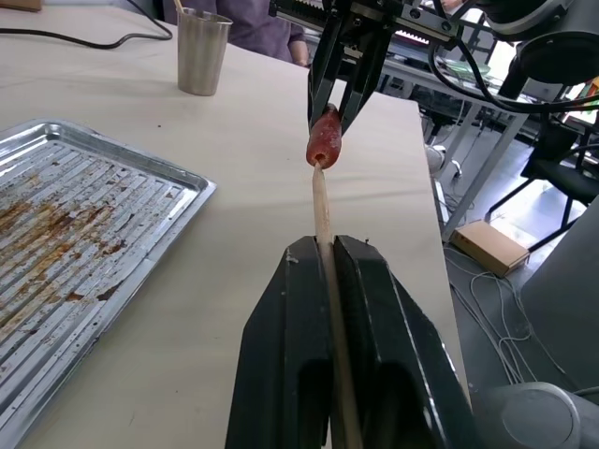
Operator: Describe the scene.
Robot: Robot grippers work over a pale table, one holding a thin wooden stick and another holding a small reddish sausage-like item at the stick's tip. A stained metal tray and a metal cup are also on the table. A person in a purple top is partly visible behind it, with cables and a cardboard box on the floor to the right.
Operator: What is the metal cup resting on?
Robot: The pale table
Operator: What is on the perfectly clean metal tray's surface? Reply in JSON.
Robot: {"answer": "The tray isn't clean; it has brown stains on its ridged surface."}
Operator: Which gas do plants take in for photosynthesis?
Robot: Carbon dioxide
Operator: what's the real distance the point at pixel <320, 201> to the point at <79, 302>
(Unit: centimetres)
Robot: 12.3
